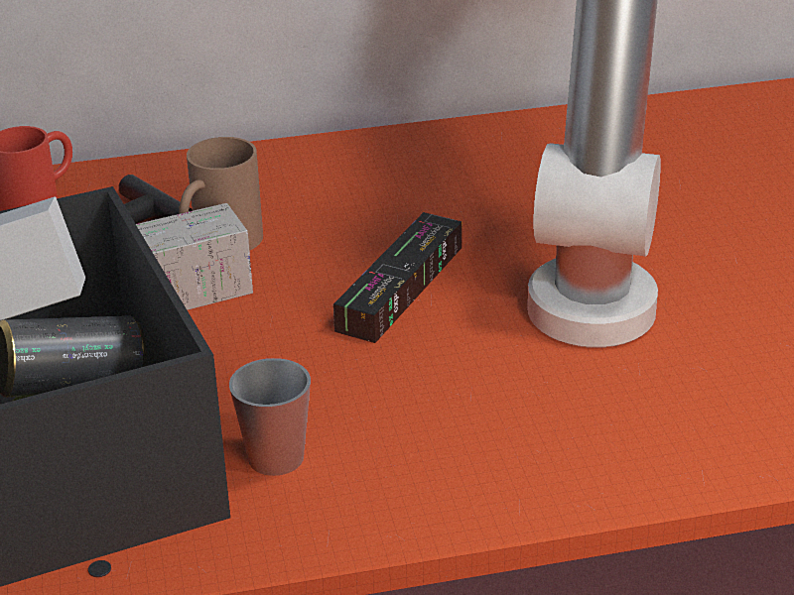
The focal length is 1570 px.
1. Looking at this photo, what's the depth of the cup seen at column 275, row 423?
approx. 1.33 m
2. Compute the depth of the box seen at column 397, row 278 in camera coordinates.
approx. 1.57 m
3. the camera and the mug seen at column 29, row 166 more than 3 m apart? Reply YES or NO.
NO
